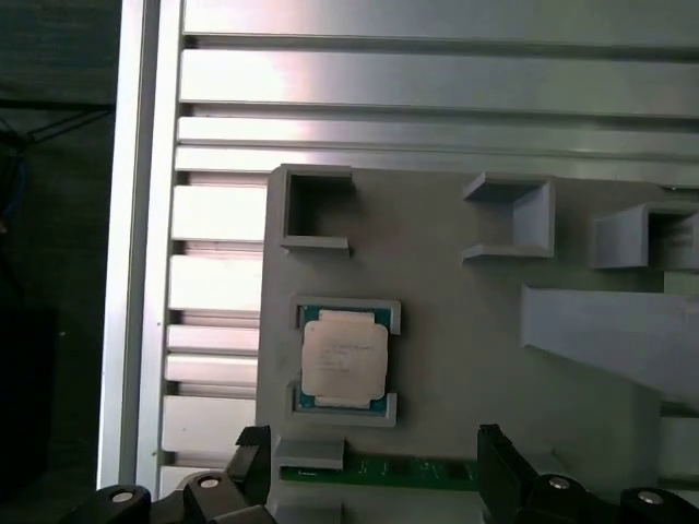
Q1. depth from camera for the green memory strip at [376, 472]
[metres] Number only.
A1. 0.216

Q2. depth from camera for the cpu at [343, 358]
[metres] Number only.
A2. 0.220

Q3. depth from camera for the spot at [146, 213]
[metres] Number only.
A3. 0.250

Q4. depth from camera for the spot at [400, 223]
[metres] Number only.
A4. 0.237

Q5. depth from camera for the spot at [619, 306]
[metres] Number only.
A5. 0.146

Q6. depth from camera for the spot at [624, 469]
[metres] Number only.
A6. 0.231

